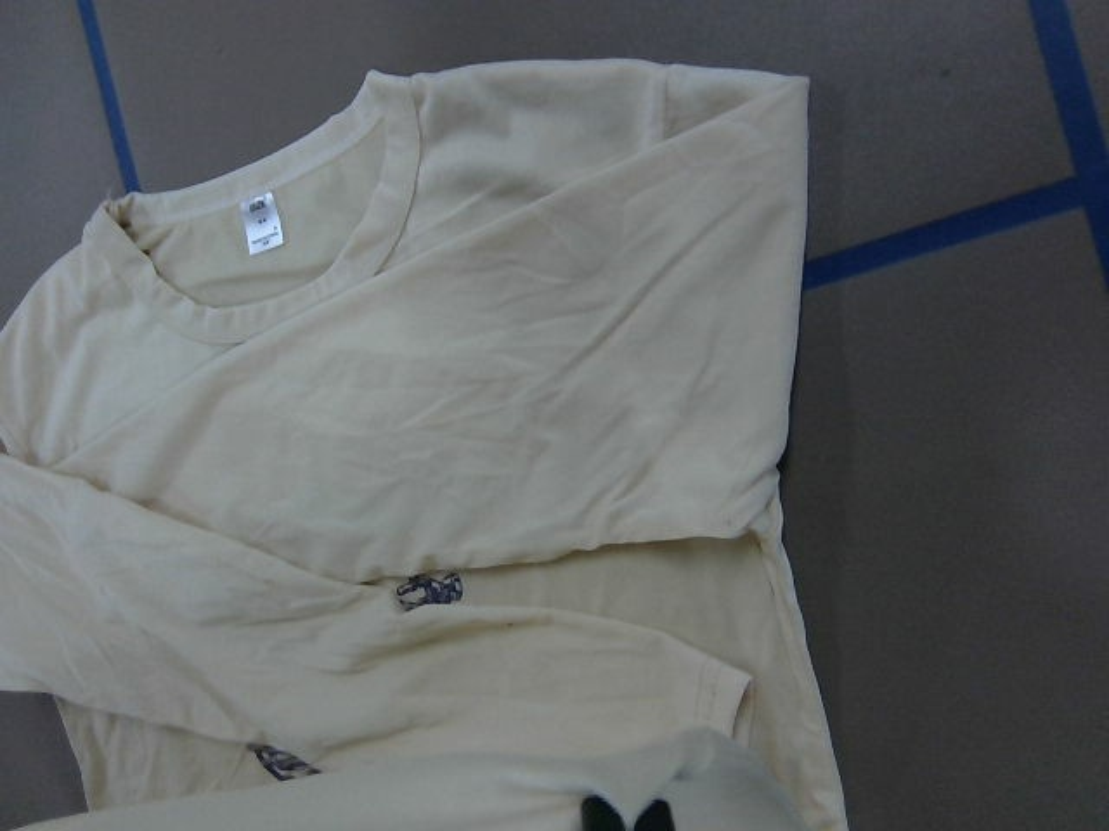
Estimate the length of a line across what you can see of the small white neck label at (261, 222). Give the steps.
Physical size: about 2.6 cm
Opposite edges: (256, 196), (267, 251)
Size in the image = sqrt((267 - 256)^2 + (251 - 196)^2) = 56 px
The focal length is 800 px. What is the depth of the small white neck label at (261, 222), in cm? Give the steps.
Depth = focal length * physical size / size in the image = 800 * 2.6 / 56 = 37.1 cm
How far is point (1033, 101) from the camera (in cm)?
26.4
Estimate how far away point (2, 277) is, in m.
0.449
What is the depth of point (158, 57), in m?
0.397
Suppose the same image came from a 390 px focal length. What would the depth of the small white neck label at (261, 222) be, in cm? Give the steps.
Depth = focal length * physical size / size in the image = 390 * 2.6 / 56 = 18.1 cm
